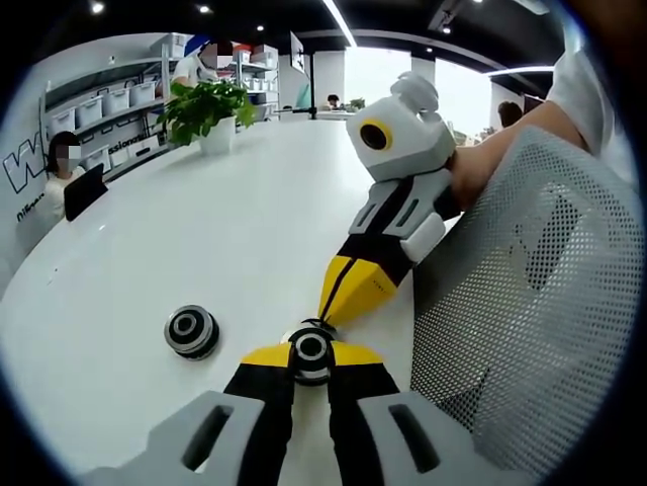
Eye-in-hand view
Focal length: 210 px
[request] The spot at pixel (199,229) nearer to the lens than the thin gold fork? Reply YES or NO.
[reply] Not in frame.
[request] Where in the image do you see the free wheel, and how far from the camera (in cm)?
[reply] (190,328), 12.4 centimeters
[request] Do you have the clamped wheel in sight? Reply YES or NO.
[reply] YES.
[request] Quick one: depth of the spot at pixel (483,320)?
[reply] Approximately 11.6 centimeters.
